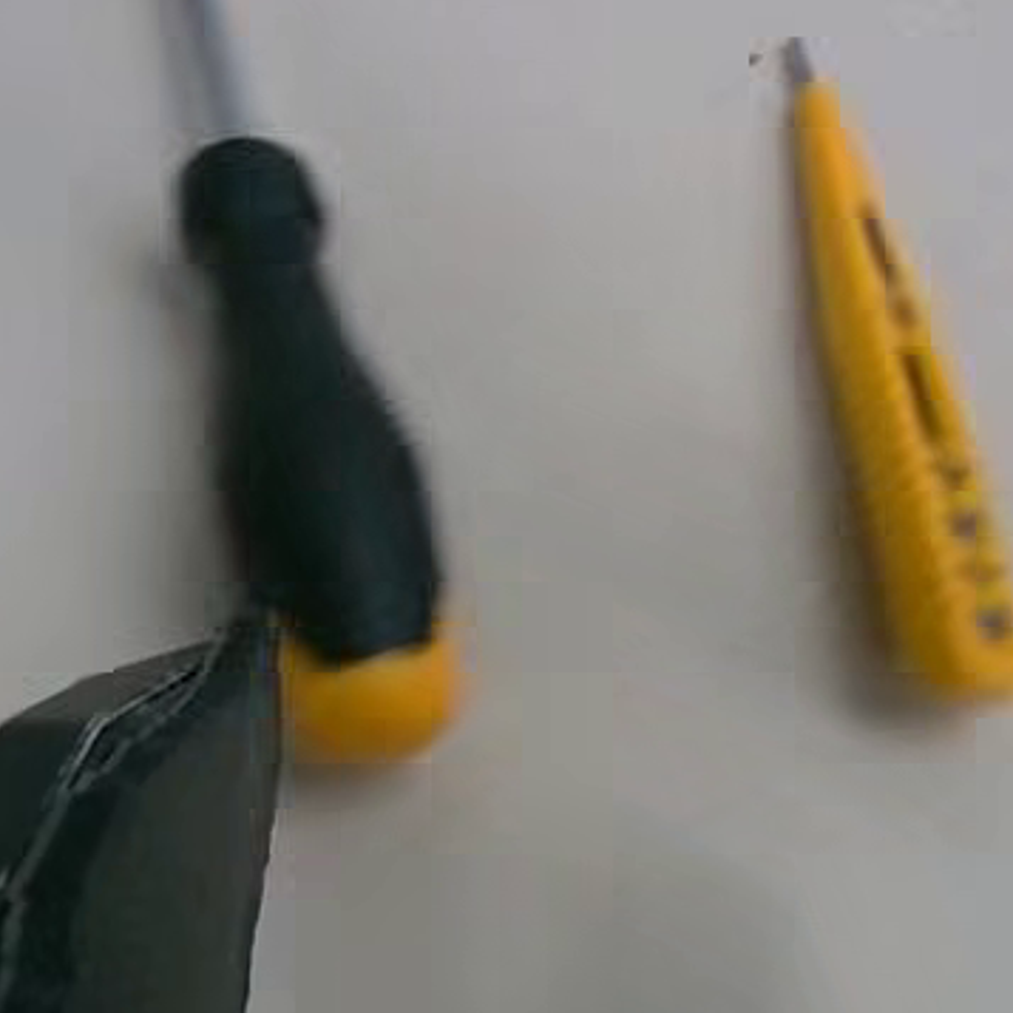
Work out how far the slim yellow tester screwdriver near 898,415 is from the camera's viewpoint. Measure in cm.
16.0

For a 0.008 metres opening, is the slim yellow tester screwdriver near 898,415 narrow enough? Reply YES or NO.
NO.

